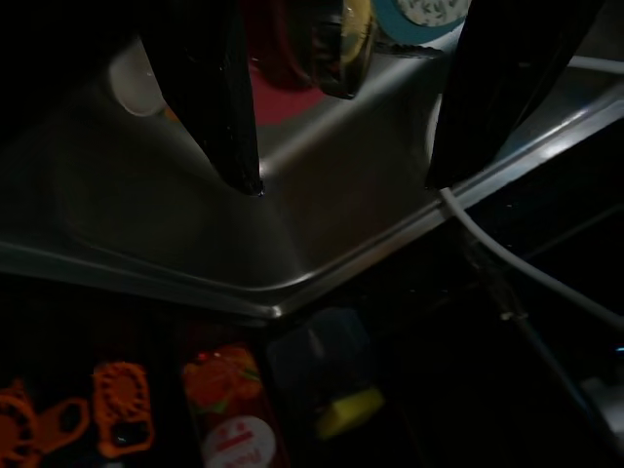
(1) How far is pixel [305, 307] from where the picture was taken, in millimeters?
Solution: 524mm.
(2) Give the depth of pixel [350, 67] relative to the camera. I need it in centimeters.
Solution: 31.2cm.
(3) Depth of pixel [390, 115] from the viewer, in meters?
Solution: 0.515m.
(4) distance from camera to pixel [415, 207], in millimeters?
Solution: 472mm.
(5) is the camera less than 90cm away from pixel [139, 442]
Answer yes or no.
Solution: Yes.
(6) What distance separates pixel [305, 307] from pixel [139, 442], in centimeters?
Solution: 24.6cm.
